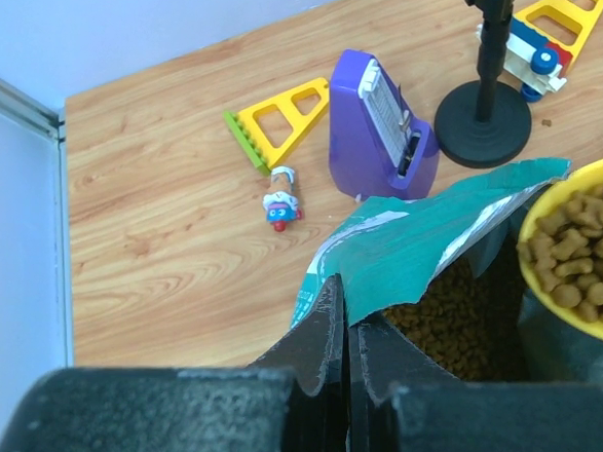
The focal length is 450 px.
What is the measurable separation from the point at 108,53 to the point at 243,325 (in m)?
0.430

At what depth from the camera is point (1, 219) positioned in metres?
0.628

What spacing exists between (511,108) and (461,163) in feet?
0.273

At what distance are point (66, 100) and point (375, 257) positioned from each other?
0.734 m

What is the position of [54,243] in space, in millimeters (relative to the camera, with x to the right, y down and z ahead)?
(-355, 27, 684)

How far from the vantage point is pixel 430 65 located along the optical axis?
1.798 feet

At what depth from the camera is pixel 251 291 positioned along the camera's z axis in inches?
21.17

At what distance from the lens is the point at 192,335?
0.545 meters

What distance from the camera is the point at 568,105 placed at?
0.480 meters

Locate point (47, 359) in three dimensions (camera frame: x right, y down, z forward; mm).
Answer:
(-335, 177, 623)

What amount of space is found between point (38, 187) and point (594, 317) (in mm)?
754

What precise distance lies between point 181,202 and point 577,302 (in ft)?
1.778

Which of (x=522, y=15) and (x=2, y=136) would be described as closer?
(x=522, y=15)

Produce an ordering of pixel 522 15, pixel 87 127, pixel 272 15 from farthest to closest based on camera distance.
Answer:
pixel 87 127
pixel 272 15
pixel 522 15

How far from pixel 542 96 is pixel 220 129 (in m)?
0.409

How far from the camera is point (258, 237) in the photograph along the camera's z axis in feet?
1.818

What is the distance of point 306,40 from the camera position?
0.616 m

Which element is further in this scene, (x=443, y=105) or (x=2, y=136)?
(x=2, y=136)

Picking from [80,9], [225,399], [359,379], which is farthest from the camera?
[80,9]

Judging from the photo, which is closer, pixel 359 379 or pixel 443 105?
pixel 359 379

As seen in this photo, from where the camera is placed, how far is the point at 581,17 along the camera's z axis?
0.481 m

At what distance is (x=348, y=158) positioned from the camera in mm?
443

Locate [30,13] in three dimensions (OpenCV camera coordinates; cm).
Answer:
(-32.8, -25.8, 58.2)
